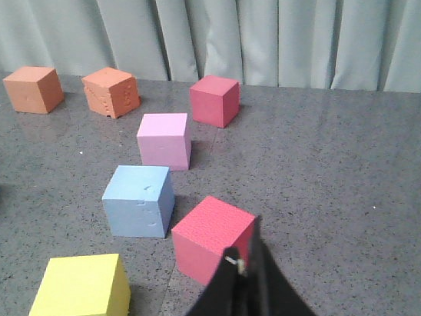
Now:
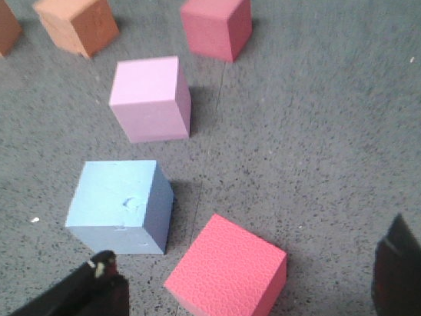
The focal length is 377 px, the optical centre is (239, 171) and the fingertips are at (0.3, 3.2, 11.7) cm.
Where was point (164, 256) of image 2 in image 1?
[165, 239]
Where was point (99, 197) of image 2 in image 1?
[127, 184]
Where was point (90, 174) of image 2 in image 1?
[121, 172]
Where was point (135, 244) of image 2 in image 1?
[146, 224]
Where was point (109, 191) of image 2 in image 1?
[135, 181]
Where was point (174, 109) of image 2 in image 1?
[182, 144]
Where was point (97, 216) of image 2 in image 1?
[125, 194]
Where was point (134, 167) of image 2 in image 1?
[153, 170]
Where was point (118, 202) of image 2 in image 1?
[141, 187]
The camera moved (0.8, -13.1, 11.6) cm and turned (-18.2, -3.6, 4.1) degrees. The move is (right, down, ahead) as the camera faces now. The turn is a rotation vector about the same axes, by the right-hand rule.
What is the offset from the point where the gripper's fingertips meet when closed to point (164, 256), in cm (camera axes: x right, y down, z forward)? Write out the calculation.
Match in image 1: (165, 239)
Lens distortion: small
Corrected for the turn = (165, 239) rotated by (18.2, 3.6, -4.1) degrees = (191, 122)
Parallax in y = 122 - 256 = -134 px
Pixels from centre = 122 - 171 = -49 px
Depth = (focal length · move down - pixels from centre · move ahead) / parallax = (377 · (-13.1) - (-49) · 11.6) / (-134) = (-4938.7 - (-568.4)) / (-134) = -4370.3 / (-134) = 32.6 cm
Right of the camera = (x - centre x) · depth / focal length = (164 - 239) · 32.6 / 377 = -6.5 cm
Down from the camera = (y - centre y) · depth / focal length = (256 - 171) · 32.6 / 377 = 7.4 cm
Offset = (right, down, depth) - fingertips = (-6.5, 7.4, 32.6) - (0.3, 3.2, 11.7) = (-6.8, 4.2, 20.9) cm
Between the fingers? no
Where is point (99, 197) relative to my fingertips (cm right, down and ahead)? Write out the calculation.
Match in image 1: (127, 184)
Lens distortion: small
Corrected for the turn = (127, 184) rotated by (18.2, 3.6, -4.1) degrees = (146, 70)
Parallax in y = 70 - 197 = -127 px
Pixels from centre = 70 - 171 = -101 px
Depth = (focal length · move down - pixels from centre · move ahead) / parallax = (377 · (-13.1) - (-101) · 11.6) / (-127) = (-4938.7 - (-1171.6)) / (-127) = -3767.1 / (-127) = 29.7 cm
Right of the camera = (x - centre x) · depth / focal length = (99 - 239) · 29.7 / 377 = -11.0 cm
Down from the camera = (y - centre y) · depth / focal length = (197 - 171) · 29.7 / 377 = 2.0 cm
Offset = (right, down, depth) - fingertips = (-11.0, 2.0, 29.7) - (0.3, 3.2, 11.7) = (-11.3, -1.2, 18.0) cm
Between the fingers? no
